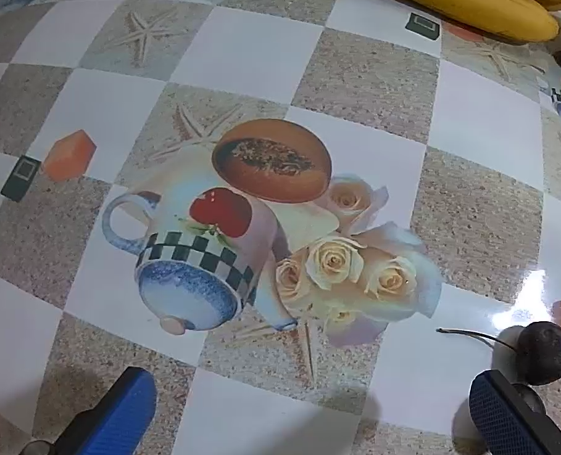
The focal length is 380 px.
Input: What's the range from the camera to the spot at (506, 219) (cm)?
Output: 15.4 centimetres
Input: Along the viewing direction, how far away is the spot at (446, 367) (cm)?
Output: 13.6 centimetres
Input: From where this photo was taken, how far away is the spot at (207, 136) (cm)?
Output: 17.1 centimetres
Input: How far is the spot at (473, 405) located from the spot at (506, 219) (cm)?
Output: 9.4 centimetres
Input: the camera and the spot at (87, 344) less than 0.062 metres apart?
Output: no
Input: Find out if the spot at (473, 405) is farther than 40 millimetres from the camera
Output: yes
